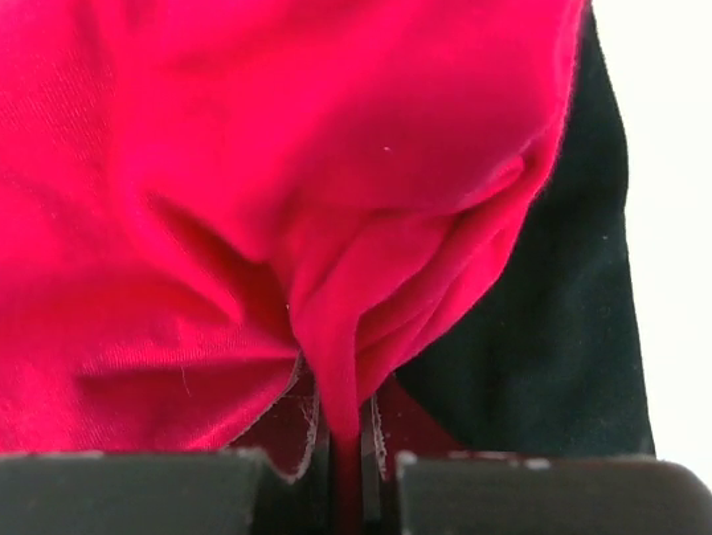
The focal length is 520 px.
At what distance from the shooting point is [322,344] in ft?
0.351

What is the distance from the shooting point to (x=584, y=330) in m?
0.154

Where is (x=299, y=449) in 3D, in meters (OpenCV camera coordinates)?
(-0.008, 0.027, 0.076)

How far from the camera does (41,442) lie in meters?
0.128

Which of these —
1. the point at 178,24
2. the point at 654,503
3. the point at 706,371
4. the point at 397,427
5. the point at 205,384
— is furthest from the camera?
the point at 706,371

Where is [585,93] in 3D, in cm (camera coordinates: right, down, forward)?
(6.2, -4.7, 14.0)

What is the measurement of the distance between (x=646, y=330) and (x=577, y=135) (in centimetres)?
7.1

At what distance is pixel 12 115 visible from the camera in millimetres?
113

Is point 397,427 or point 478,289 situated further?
point 478,289

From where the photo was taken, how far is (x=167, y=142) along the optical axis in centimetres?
11.3

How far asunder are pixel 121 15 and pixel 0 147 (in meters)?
0.040

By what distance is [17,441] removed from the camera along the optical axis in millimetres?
128

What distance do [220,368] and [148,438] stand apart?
1.04 inches

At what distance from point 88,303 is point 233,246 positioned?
4.0 centimetres

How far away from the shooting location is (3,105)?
11.2cm

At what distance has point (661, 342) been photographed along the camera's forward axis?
0.170 metres

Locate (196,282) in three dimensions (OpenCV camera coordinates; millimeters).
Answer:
(-38, 4, 122)

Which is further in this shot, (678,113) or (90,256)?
(678,113)

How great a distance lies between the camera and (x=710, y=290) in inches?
6.51

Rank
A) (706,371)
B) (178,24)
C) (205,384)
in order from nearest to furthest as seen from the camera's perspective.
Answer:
(178,24)
(205,384)
(706,371)

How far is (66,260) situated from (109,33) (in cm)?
5.2

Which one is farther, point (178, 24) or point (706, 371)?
point (706, 371)

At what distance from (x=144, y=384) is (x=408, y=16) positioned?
4.15 inches
